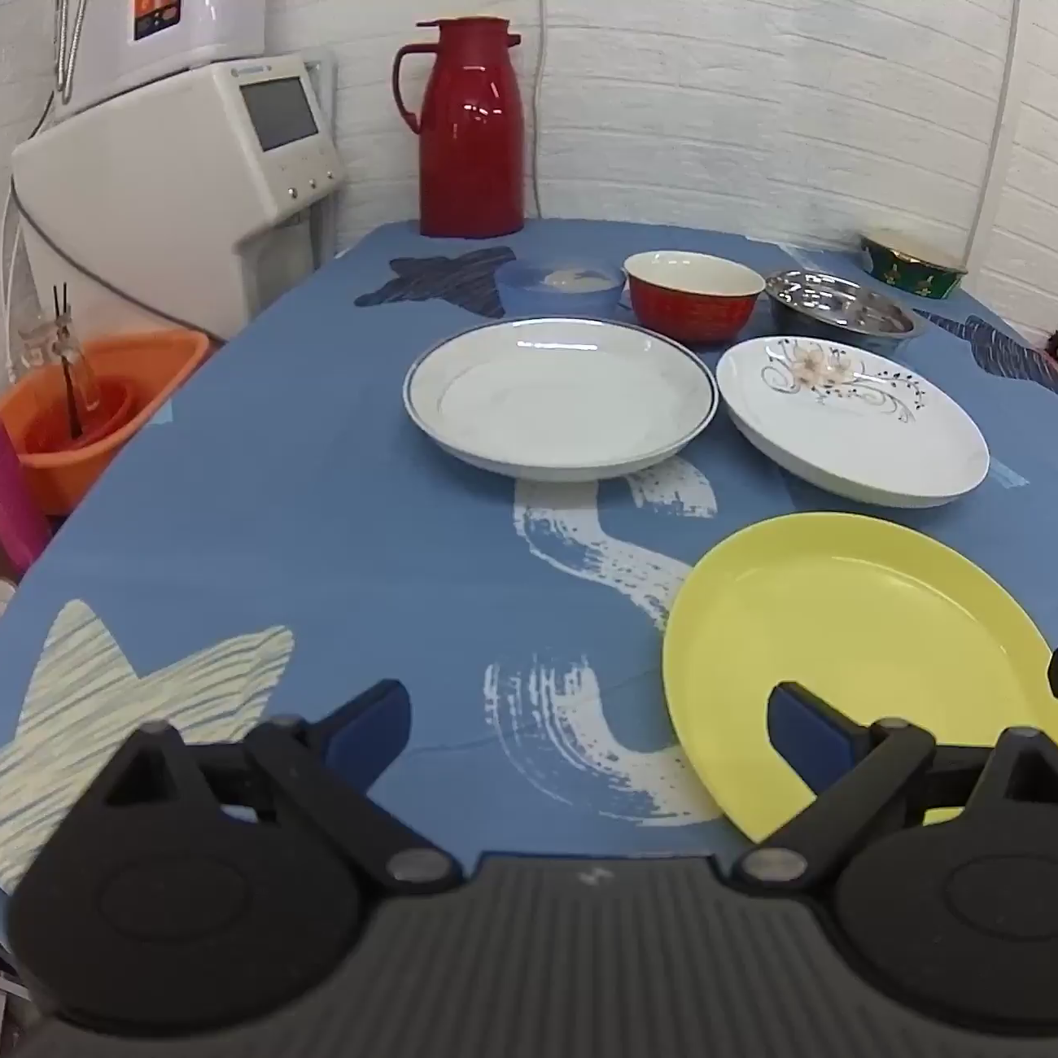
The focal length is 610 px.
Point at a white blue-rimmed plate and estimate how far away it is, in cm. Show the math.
Position in the image: (561, 400)
Edges: (404, 400), (718, 400)
Apparent span = 718 - 404 = 314 px
Physical span ≈ 17.2 cm
Depth = focal length × physical span / apparent span = 610 × 17.2 / 314 = 33.4 cm
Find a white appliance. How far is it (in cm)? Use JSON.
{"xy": [175, 188], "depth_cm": 47.9}
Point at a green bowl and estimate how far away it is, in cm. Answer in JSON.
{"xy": [911, 265], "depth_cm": 64.1}
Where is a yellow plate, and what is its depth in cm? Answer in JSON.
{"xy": [867, 660], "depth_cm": 23.7}
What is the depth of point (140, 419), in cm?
46.6
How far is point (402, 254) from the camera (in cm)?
61.2
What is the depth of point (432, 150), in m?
0.602
